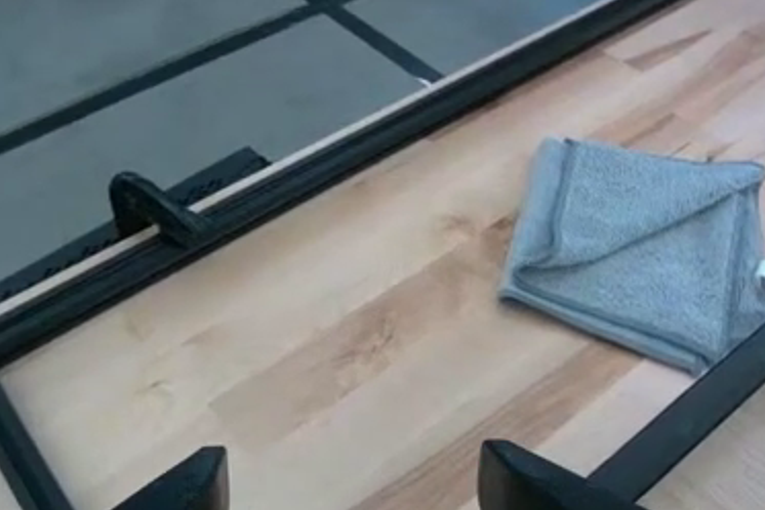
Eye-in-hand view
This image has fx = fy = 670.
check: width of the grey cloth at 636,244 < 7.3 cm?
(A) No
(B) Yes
A

